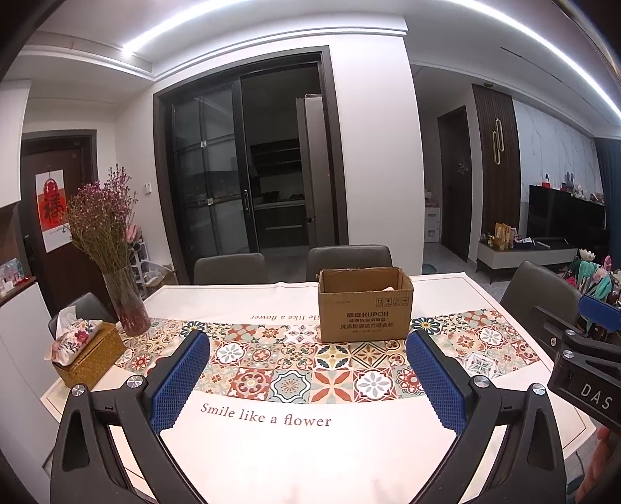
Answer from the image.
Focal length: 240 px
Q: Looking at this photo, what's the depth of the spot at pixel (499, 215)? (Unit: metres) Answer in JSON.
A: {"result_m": 2.14}
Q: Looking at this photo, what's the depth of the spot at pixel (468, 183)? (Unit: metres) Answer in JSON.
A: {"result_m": 2.45}
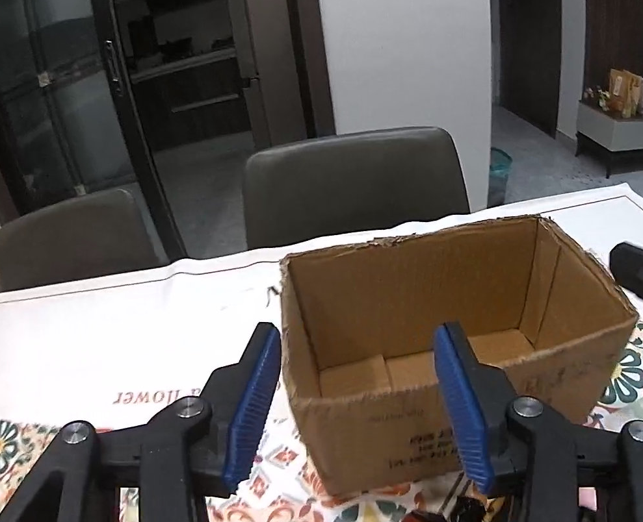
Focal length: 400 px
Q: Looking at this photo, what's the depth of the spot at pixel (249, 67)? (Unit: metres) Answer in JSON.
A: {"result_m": 1.41}
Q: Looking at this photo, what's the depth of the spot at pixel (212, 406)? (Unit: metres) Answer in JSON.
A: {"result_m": 0.09}
